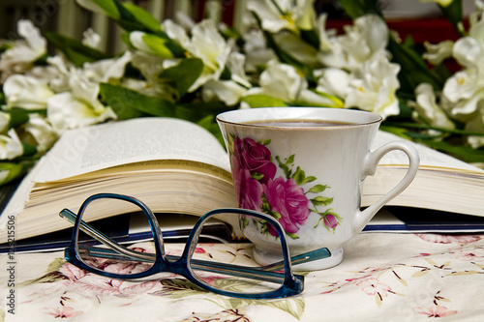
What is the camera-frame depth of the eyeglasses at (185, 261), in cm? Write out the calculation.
Opposite edges: (58, 214), (329, 256)
Actual size across the view ≈ 13.4 cm
Size in the image = sqrt((329 - 58)^2 + (256 - 214)^2) = 274 px
Focal length ≈ 1030 px
Depth = focal length * actual size / size in the image = 1030 * 13.4 / 274 = 50.4 cm
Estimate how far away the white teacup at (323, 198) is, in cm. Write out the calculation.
Opposite edges: (229, 160), (420, 160)
Actual size across the view ≈ 9.4 cm
Size in the image = 420 - 229 = 191 px
Depth = focal length * actual size / size in the image = 1030 * 9.4 / 191 = 50.7 cm
